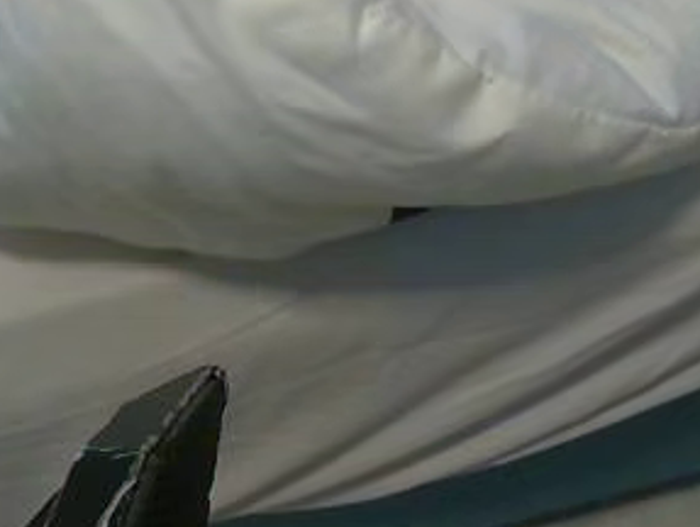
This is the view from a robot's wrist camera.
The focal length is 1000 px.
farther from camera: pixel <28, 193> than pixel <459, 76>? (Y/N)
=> Y.
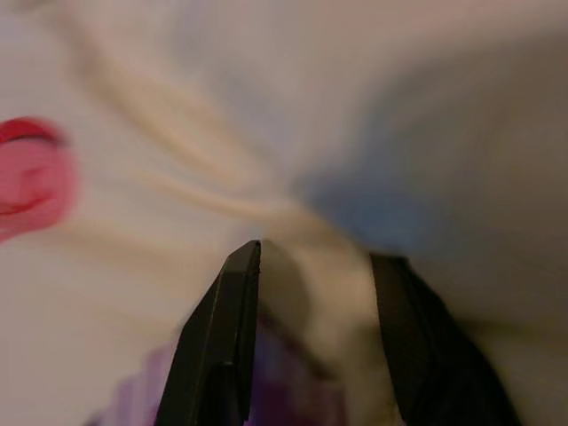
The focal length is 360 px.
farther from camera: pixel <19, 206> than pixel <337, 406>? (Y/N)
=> Y.
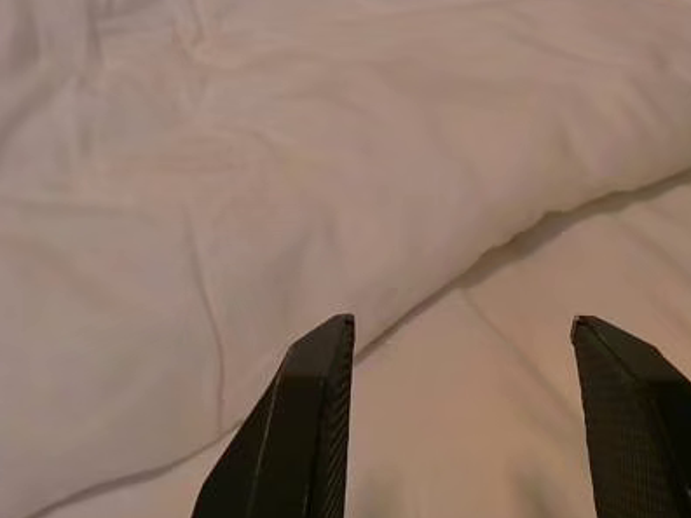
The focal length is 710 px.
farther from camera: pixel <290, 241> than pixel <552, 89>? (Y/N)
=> N.
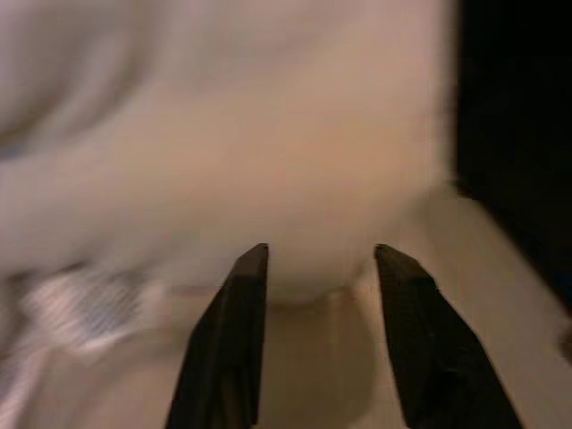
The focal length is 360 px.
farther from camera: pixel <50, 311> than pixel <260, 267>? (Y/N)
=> Y.
